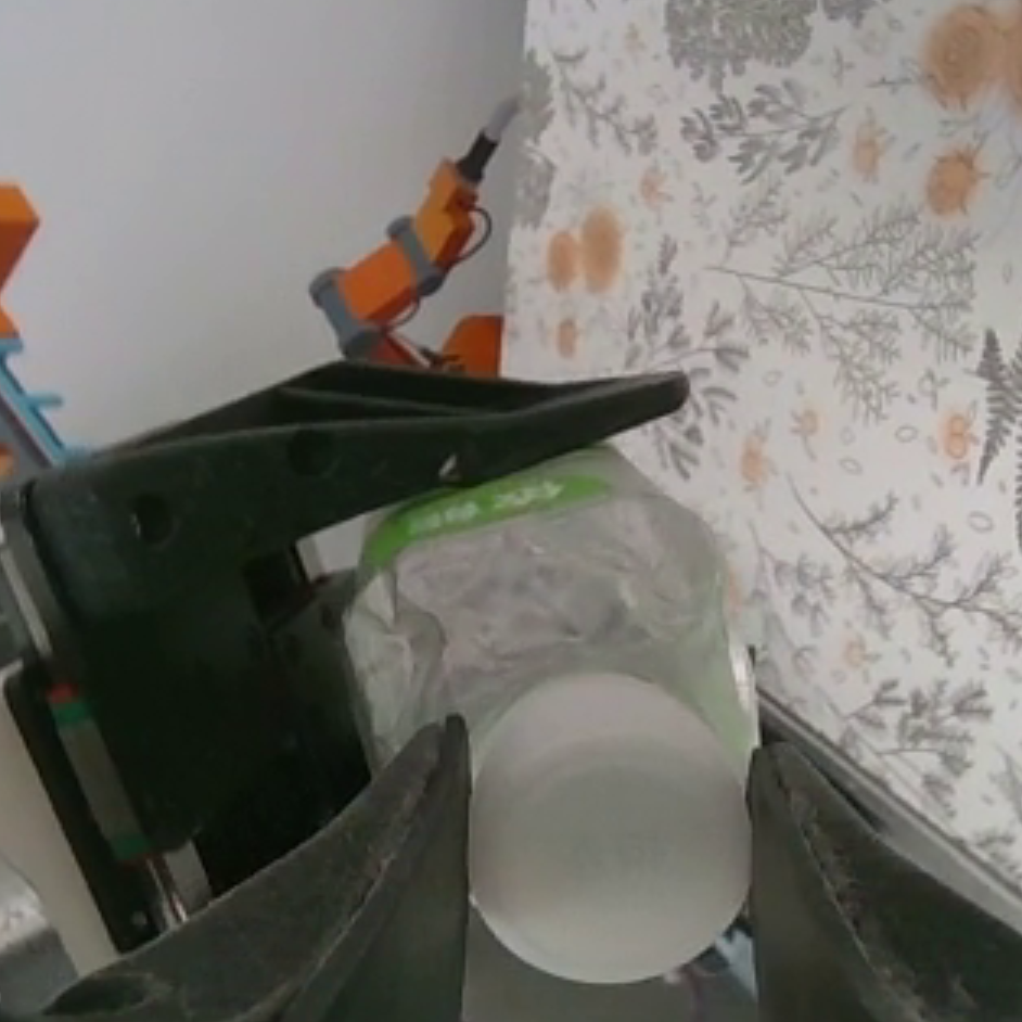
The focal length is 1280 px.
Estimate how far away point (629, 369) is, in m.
0.601
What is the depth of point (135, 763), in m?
0.196
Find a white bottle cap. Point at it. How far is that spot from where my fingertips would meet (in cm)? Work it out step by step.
Where the fingertips would meet: pixel (616, 759), depth ~ 14.9 cm
White bottle cap: pixel (610, 854), depth ~ 14.1 cm
Forward = object depth - fingertip depth = 14.1 - 14.9 = -0.8 cm
Right of the fingertips ~ -0.1 cm
Down from the fingertips ~ 0.9 cm
Straight-line distance = sqrt(forward**2 + right**2 + down**2) = sqrt((-0.8)**2 + (-0.1)**2 + 0.9**2) = 1.2 cm
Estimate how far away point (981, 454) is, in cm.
41.2
